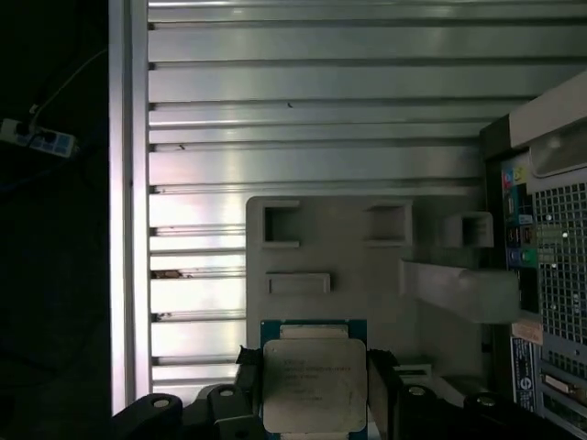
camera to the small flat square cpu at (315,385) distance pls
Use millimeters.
Roughly 150 millimeters.
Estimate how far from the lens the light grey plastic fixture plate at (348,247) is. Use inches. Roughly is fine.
Roughly 13 inches.
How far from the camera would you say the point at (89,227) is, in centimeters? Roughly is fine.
Roughly 112 centimeters.
